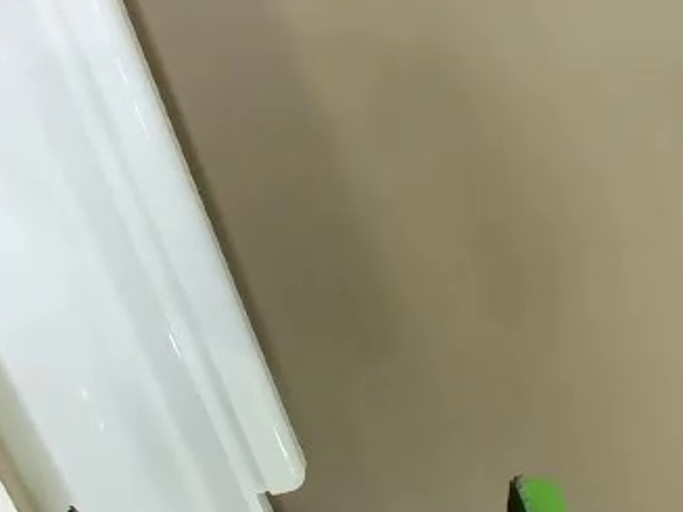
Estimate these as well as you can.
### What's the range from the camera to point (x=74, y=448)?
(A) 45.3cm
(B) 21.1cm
B

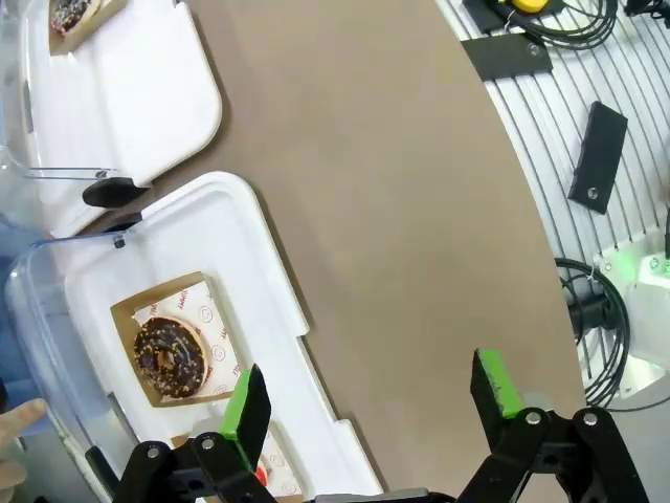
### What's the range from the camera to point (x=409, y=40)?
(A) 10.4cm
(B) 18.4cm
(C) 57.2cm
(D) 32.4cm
D

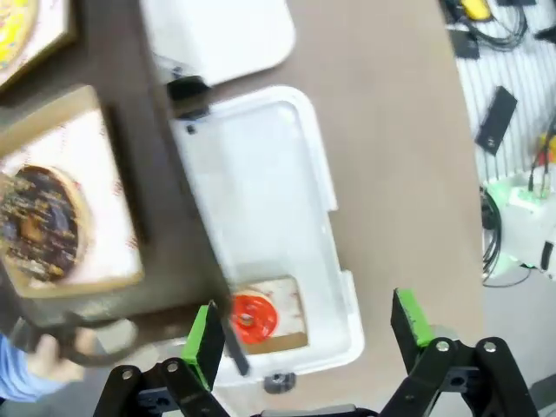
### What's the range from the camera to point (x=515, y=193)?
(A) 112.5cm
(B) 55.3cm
B

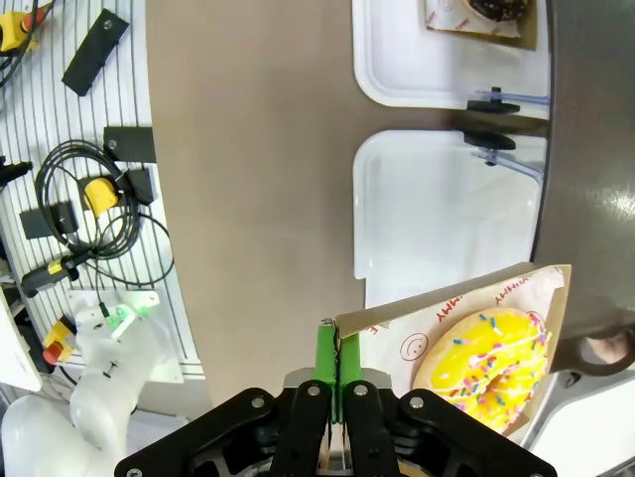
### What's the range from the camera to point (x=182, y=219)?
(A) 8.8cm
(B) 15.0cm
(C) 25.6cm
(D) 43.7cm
D

